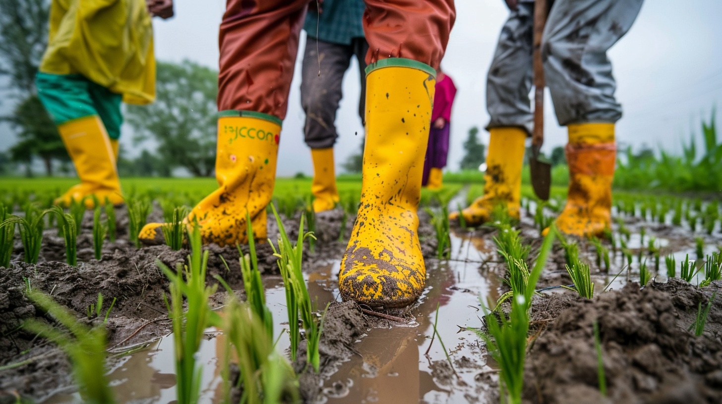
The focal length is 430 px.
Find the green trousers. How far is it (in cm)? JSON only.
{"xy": [79, 100], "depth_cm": 119.8}
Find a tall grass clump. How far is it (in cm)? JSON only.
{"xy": [298, 293], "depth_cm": 44.6}
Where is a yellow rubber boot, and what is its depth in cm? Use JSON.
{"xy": [391, 187], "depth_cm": 62.9}
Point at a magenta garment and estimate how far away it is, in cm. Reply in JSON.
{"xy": [440, 134], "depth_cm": 217.2}
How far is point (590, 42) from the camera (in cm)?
85.7
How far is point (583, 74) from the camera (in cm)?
86.5
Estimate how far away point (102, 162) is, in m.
1.233
